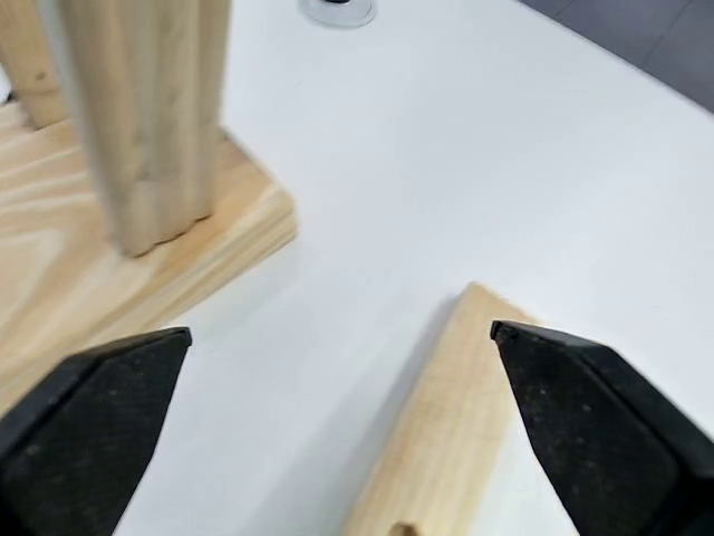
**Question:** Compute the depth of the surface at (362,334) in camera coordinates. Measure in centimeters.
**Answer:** 16.8 cm.

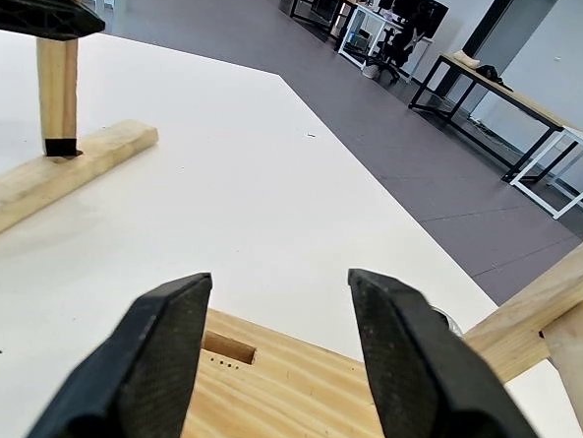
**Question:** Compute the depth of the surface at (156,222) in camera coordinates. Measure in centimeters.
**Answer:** 26.0 cm.

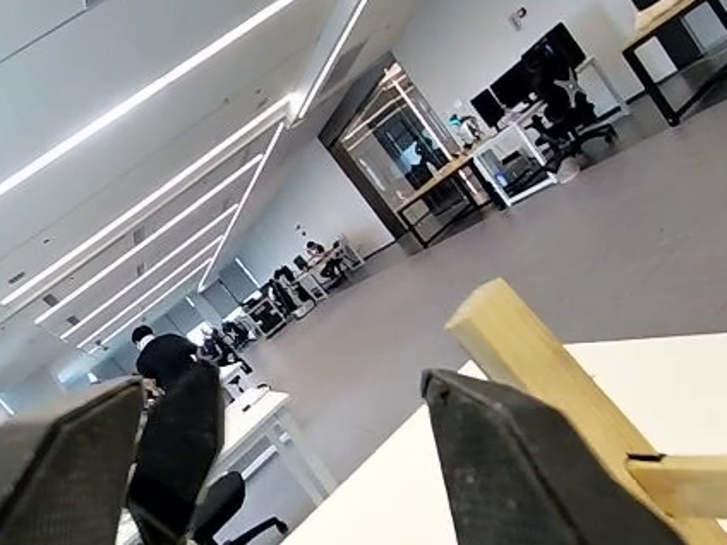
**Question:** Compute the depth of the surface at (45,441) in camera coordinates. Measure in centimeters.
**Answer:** 6.2 cm.

